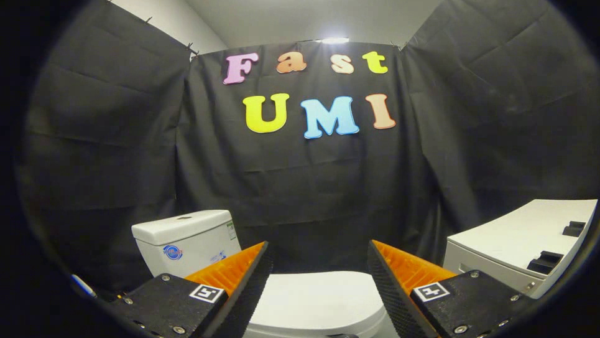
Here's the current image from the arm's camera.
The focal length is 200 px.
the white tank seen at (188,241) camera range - 0.45m
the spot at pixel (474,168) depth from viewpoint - 0.76m
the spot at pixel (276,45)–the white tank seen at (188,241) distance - 1.87m
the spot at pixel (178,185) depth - 1.22m
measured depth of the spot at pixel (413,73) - 1.26m
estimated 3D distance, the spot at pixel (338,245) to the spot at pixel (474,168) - 0.98m
